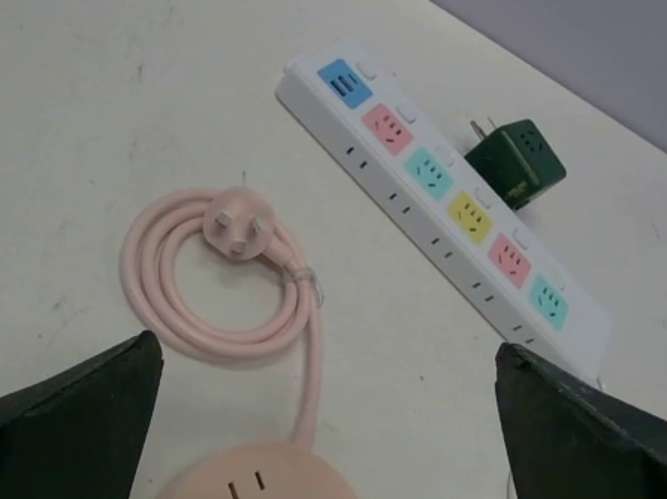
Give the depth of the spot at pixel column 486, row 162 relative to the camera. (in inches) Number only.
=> 17.8
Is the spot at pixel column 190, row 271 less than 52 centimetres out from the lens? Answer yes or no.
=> yes
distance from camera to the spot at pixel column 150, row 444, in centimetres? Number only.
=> 25.0
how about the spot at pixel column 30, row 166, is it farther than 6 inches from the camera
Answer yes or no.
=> yes
